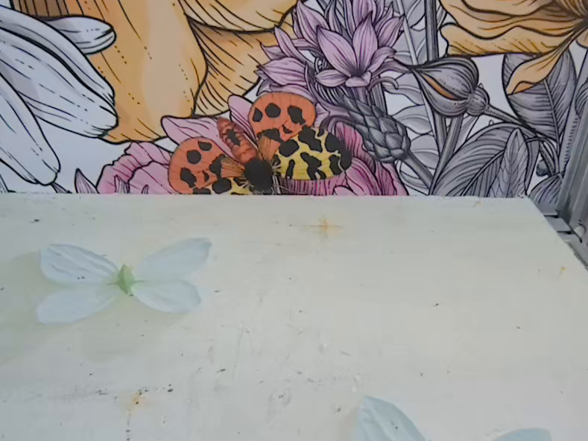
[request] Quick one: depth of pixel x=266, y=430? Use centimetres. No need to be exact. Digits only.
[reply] 24
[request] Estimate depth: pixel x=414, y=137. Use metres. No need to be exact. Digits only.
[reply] 0.46
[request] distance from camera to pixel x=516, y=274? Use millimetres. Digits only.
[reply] 349
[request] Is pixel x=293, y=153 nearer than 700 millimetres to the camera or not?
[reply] Yes
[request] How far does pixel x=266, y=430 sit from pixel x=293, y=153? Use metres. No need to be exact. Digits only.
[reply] 0.27
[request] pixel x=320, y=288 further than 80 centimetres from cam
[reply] No
